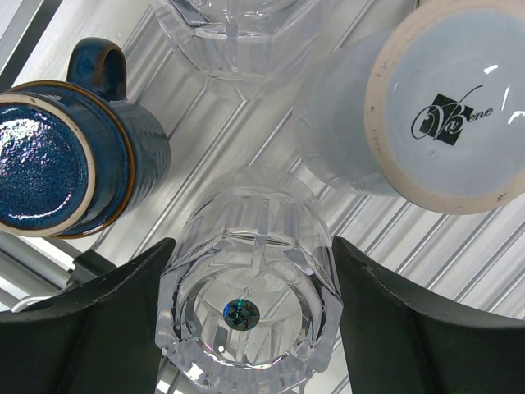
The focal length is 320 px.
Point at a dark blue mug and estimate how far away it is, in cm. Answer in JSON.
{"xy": [84, 153], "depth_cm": 11.1}
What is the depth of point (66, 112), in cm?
10.8
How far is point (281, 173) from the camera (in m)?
0.234
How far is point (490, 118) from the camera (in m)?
0.102
